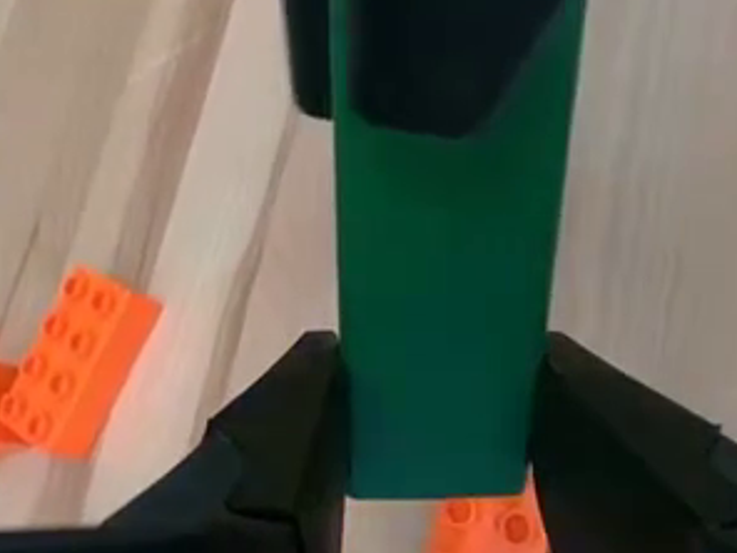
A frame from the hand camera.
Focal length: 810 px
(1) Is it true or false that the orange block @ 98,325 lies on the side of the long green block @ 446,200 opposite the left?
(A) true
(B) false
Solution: B
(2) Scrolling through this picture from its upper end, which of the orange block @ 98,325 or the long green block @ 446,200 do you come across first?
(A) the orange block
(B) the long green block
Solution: B
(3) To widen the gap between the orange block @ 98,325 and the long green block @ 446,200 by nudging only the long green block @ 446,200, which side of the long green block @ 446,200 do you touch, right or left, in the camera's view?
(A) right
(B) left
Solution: B
